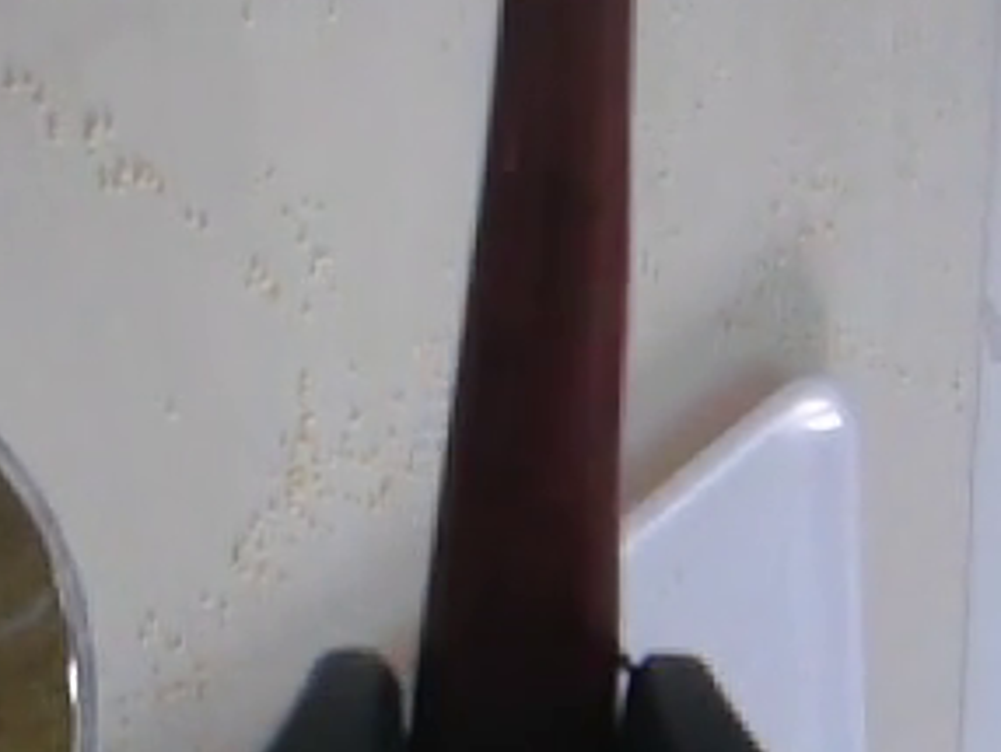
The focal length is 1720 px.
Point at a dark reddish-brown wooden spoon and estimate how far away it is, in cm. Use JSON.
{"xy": [519, 603], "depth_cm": 11.0}
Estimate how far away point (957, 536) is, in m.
0.570
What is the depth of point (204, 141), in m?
0.291
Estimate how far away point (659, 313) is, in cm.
40.6
